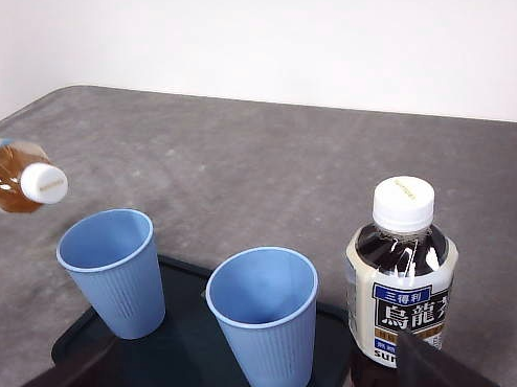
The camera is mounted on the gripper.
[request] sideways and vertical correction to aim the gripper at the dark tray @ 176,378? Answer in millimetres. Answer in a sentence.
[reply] The move is 72mm to the left and 196mm down.
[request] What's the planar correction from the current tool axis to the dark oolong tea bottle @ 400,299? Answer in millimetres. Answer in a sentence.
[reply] The in-plane displacement from the gripper axis to the dark oolong tea bottle @ 400,299 amounts to 77mm to the right and 53mm down.
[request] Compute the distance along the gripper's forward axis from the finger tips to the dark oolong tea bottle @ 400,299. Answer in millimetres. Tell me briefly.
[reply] Around 122mm to go.
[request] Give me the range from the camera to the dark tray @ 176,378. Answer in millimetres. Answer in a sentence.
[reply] Its depth is about 416mm.
